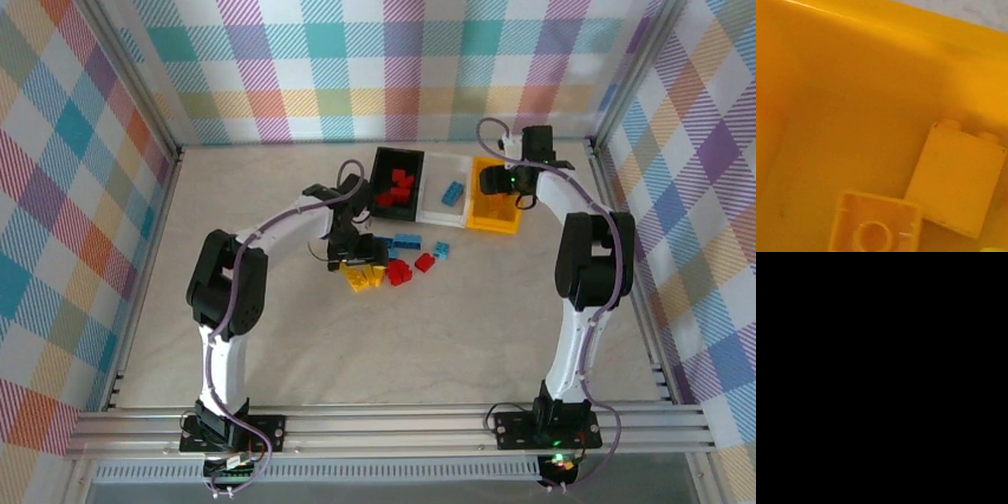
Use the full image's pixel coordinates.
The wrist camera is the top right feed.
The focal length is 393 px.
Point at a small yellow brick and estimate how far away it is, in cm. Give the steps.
Location: (958, 175)
Opposite edges: (938, 224), (972, 134)
Apparent size = √((972 − 938)² + (224 − 134)²) = 96 px
True size ≈ 3.9 cm
Distance from the camera = focal length × true size / apparent size = 393 × 3.9 / 96 = 16.0 cm
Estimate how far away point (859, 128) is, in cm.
17.8
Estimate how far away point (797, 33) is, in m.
0.134
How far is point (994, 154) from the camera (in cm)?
15.4
